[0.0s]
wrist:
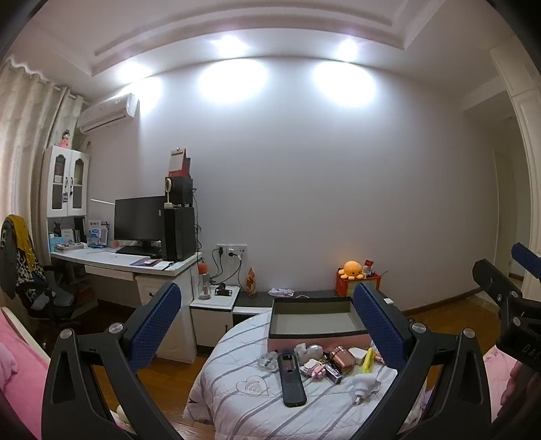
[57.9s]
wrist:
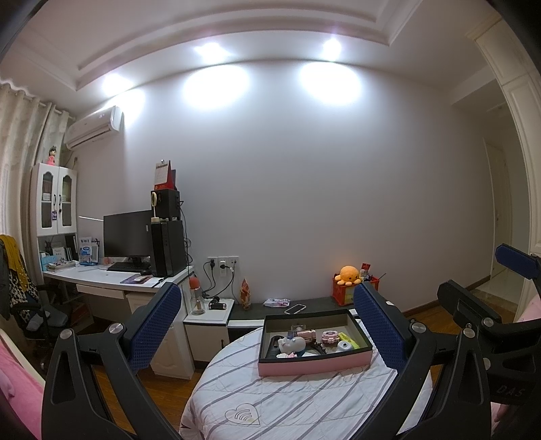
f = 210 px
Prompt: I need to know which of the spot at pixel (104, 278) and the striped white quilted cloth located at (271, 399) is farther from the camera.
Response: spot at pixel (104, 278)

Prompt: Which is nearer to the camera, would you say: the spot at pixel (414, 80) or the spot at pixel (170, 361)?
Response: spot at pixel (170, 361)

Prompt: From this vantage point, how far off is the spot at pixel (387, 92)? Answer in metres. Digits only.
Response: 1.51

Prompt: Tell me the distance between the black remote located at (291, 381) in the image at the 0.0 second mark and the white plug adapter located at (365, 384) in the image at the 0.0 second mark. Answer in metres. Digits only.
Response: 0.16

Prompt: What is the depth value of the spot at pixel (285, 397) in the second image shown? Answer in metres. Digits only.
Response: 0.32

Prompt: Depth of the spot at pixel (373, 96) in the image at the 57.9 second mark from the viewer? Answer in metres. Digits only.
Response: 1.52

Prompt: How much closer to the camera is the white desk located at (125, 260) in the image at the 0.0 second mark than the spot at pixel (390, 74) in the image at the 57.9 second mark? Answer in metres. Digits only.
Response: 0.29

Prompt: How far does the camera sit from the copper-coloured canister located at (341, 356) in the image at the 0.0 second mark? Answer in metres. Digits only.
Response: 0.37

